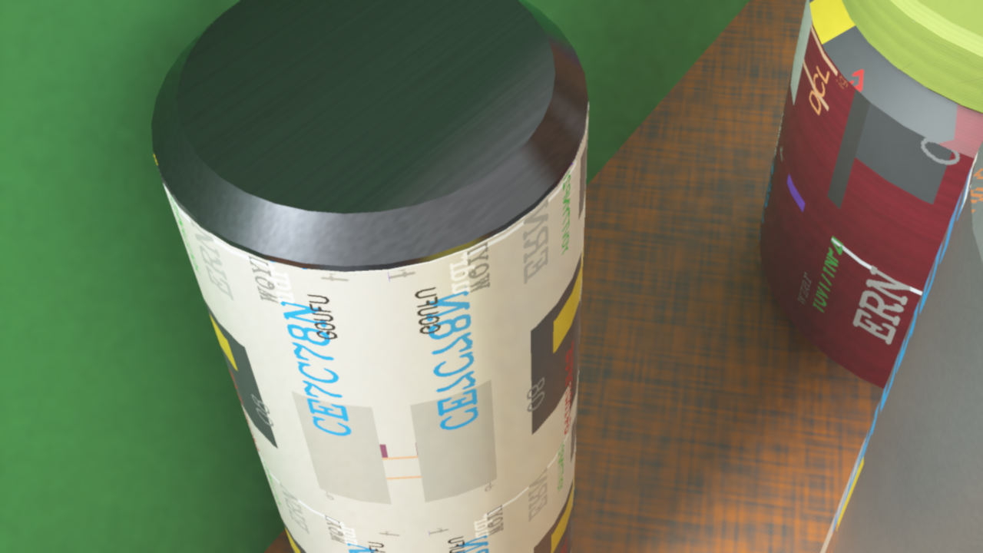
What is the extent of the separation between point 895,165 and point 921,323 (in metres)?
0.065

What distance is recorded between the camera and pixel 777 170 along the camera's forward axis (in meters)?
0.269

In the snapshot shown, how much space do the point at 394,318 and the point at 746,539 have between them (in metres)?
0.138

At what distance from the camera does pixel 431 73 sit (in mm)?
144

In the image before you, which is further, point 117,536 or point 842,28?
point 842,28

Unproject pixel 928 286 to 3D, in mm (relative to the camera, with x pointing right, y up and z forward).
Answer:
(60, -1, 165)

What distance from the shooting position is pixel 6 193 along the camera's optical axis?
0.149 meters

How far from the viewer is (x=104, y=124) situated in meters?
0.158

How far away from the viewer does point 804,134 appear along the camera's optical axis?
0.246m

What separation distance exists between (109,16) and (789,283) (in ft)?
0.559

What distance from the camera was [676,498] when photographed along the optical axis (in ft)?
0.841

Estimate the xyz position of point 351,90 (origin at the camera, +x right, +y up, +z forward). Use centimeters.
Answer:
(-1.7, 2.2, 14.2)

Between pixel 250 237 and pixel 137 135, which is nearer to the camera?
pixel 250 237

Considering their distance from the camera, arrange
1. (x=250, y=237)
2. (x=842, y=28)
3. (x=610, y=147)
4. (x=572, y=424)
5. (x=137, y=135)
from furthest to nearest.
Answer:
(x=610, y=147) > (x=842, y=28) > (x=572, y=424) > (x=137, y=135) > (x=250, y=237)

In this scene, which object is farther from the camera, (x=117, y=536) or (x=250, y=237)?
(x=117, y=536)

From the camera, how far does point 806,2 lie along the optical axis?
24.4 cm

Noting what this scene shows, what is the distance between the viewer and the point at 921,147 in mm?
215

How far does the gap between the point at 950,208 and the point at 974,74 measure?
1.10 inches

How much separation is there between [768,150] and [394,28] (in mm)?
192

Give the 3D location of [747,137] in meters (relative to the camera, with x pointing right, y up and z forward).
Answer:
(0.069, 0.037, 0.324)

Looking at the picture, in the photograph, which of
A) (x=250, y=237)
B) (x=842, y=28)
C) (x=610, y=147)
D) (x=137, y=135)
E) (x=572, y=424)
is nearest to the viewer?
(x=250, y=237)

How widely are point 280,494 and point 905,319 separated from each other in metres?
0.133

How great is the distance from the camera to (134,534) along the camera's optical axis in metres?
0.207
